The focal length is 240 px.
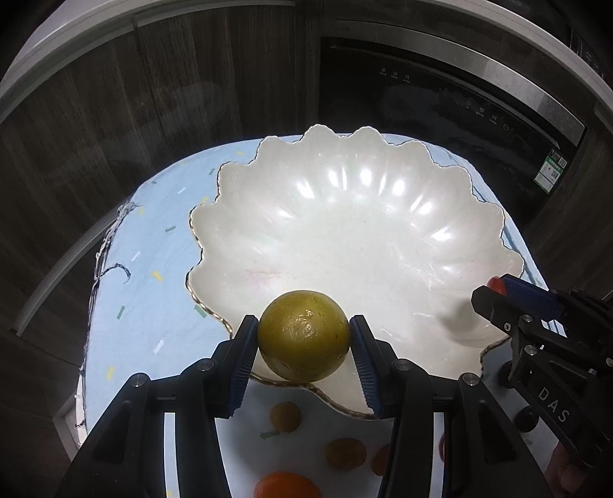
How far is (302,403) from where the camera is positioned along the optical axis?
0.504 feet

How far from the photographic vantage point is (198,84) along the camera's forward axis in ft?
1.06

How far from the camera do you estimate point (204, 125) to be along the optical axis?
40.4cm

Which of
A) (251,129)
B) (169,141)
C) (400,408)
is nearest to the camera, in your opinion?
(400,408)

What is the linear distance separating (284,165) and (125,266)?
8.51 inches

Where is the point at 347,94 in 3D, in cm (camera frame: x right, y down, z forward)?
(11.3, -40.4, 45.7)

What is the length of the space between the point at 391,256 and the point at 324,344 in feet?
0.49

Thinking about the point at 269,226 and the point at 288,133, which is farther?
the point at 288,133

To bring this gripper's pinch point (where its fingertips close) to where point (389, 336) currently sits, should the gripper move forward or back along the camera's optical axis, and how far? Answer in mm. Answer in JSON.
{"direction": "forward", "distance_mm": 44}

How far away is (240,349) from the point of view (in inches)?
3.40

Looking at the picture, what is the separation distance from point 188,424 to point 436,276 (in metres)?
0.23

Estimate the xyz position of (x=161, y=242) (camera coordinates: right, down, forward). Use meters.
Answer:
(-0.161, -0.022, 0.237)

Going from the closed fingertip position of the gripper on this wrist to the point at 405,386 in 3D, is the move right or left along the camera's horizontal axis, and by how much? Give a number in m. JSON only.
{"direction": "right", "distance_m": 0.034}

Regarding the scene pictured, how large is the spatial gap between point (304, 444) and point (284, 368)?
95 millimetres

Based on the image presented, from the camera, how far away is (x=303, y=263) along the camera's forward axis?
0.22m

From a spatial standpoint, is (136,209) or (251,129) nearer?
(136,209)

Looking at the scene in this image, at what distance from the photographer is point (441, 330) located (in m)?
0.17

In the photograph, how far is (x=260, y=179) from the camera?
22.9 centimetres

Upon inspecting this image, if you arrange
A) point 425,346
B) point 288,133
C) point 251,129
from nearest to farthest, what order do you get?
1. point 425,346
2. point 251,129
3. point 288,133

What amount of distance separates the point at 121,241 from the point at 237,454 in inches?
10.62

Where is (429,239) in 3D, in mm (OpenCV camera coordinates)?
(140, -24, 227)

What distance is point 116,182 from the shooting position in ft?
1.07

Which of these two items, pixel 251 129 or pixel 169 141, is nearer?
pixel 169 141

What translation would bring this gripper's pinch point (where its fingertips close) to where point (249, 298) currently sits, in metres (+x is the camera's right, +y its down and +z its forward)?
(-0.039, -0.006, 0.048)

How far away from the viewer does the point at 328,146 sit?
24.9cm

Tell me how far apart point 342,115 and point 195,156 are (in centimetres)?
38.9

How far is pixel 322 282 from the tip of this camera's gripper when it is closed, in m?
0.08
